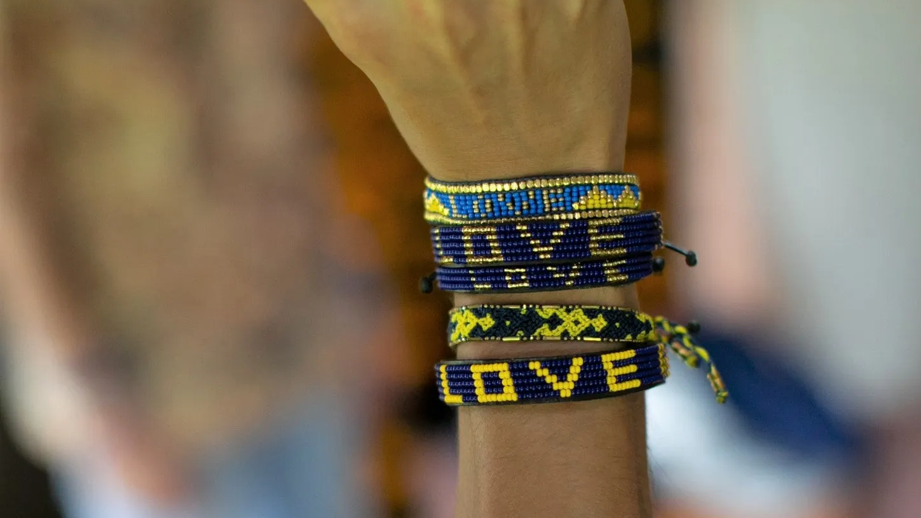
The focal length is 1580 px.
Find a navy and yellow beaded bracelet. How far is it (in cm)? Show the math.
Position in the image: (546, 240)
Edge pixels: (434, 246), (660, 234)
Size in pixels = √((660 - 434)² + (246 - 234)²) = 226 px
Real size ≈ 6.2 cm
Distance from the camera = focal length · real size / size in pixels = 1580 · 6.2 / 226 = 43.3 cm
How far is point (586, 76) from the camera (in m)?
0.432
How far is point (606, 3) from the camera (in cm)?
43.1
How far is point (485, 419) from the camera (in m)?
0.429
